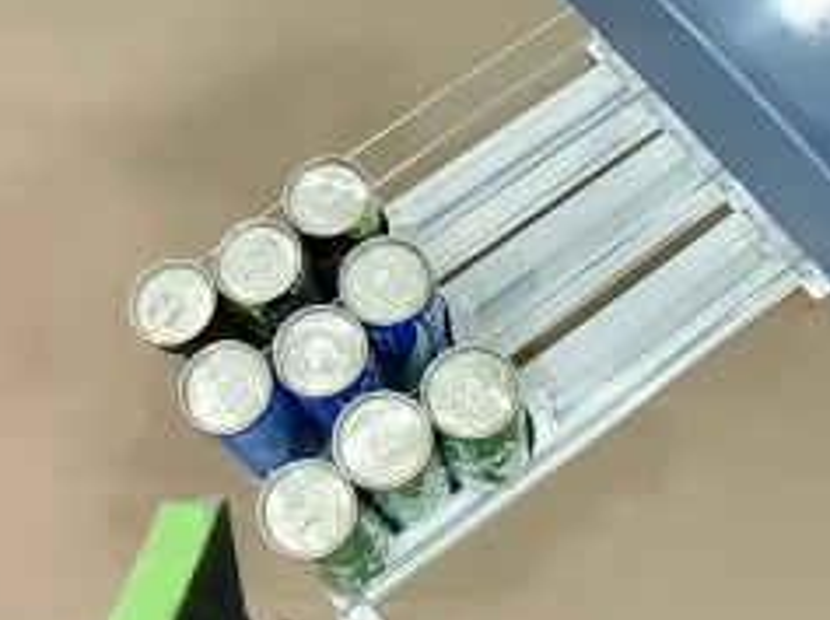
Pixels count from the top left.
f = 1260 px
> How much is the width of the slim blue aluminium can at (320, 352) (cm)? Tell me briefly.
Looks like 5.1 centimeters.
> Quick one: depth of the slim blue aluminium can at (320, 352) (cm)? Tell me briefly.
About 65.8 centimeters.
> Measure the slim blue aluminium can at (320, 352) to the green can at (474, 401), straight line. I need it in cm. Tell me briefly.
The distance is about 8.7 centimeters.
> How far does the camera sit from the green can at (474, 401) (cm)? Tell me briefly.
Estimated at 64.6 centimeters.
